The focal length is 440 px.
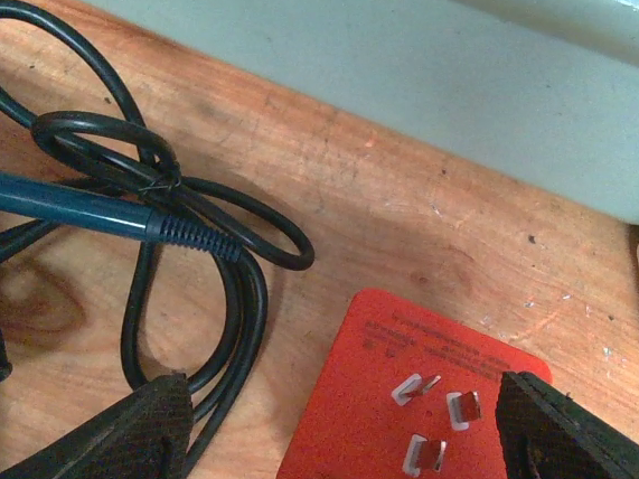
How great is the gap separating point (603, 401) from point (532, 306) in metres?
0.05

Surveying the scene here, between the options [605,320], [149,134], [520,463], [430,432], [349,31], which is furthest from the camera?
[605,320]

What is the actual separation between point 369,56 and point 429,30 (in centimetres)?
3.1

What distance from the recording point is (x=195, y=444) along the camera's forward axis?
0.16 m

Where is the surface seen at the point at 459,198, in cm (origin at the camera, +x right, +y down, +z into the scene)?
(6.6, -1.9, 20.3)

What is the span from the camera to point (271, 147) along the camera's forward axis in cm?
21.1

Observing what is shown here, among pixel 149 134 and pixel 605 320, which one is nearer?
pixel 149 134

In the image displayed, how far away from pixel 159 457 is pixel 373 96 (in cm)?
15.9

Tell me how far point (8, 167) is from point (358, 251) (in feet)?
0.54

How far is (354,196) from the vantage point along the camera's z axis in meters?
0.20

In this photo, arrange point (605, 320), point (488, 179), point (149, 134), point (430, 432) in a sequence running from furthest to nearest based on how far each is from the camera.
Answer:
1. point (488, 179)
2. point (605, 320)
3. point (149, 134)
4. point (430, 432)

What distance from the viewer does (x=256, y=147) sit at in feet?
0.69

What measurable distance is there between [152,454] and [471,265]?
0.15m

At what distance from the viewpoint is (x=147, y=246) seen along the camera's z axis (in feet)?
0.60

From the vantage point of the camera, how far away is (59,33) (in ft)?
0.49

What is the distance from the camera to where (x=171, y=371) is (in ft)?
0.56

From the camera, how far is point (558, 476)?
0.225 ft

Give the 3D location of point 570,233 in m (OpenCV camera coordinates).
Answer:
(0.117, -0.003, 0.197)

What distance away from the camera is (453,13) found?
5.18 inches

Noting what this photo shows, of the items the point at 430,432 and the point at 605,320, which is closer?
the point at 430,432

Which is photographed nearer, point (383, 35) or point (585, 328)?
point (383, 35)

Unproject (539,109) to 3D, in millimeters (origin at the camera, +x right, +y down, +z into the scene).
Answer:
(79, -47, 152)
